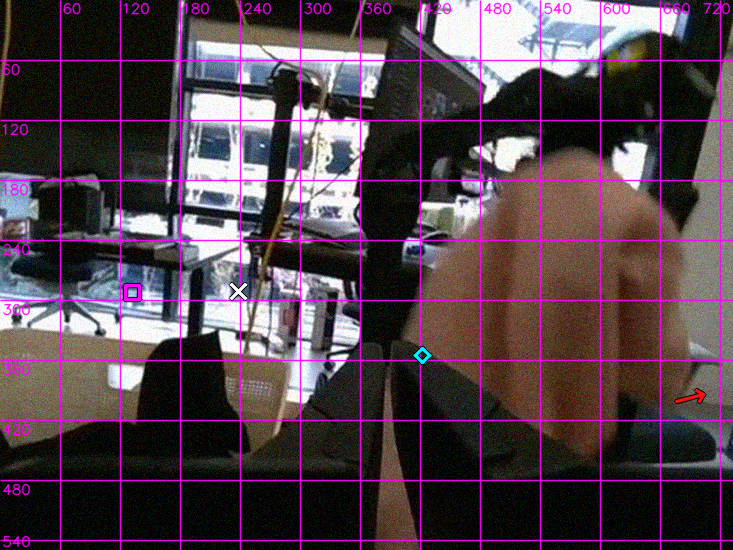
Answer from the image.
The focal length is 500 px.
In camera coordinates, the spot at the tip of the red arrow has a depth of 3.10 m.
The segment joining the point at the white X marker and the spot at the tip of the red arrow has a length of 2.92 m.
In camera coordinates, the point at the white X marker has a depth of 3.15 m.
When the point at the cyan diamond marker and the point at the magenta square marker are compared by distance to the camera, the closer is the point at the cyan diamond marker.
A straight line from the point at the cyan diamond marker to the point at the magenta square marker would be 3.55 m long.
